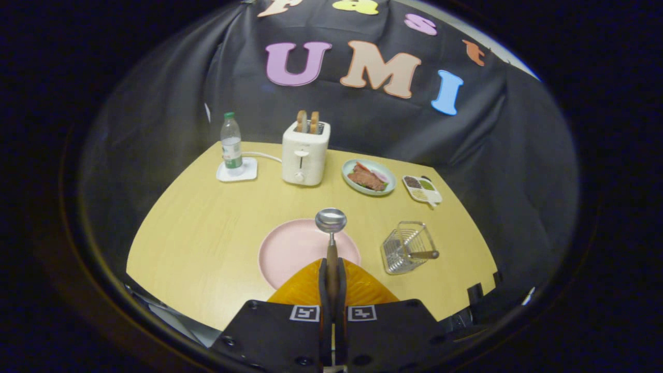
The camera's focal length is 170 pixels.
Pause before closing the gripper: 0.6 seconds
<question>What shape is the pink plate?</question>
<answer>Round</answer>
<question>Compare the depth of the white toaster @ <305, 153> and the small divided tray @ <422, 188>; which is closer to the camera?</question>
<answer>the white toaster</answer>
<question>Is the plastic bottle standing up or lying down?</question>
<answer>Standing upright</answer>
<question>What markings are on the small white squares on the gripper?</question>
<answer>They have black, blocky marker patterns on them.</answer>
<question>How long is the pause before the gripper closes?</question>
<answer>The pause is 0.6 seconds.</answer>
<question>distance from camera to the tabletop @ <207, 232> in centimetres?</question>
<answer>about 30.3 cm</answer>
